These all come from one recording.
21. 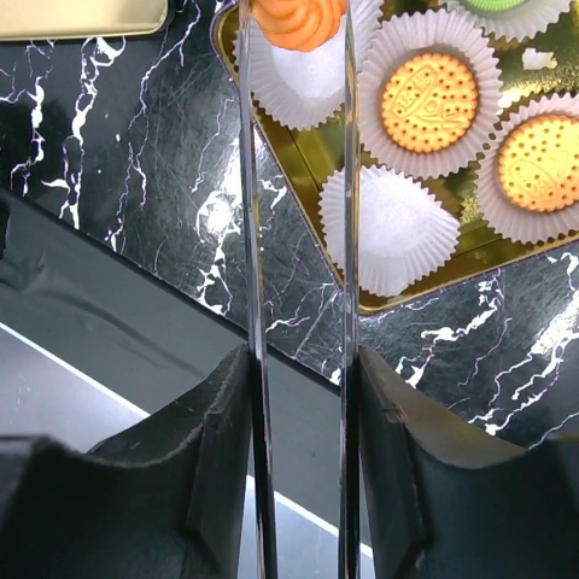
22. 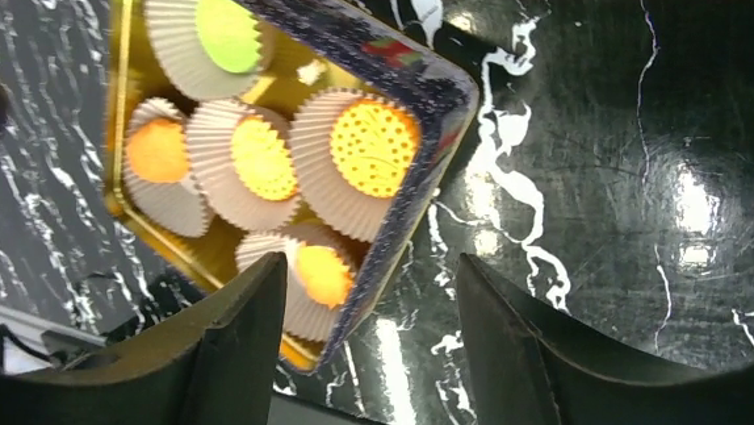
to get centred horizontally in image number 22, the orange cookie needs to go right.
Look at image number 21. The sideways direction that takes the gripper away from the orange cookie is left.
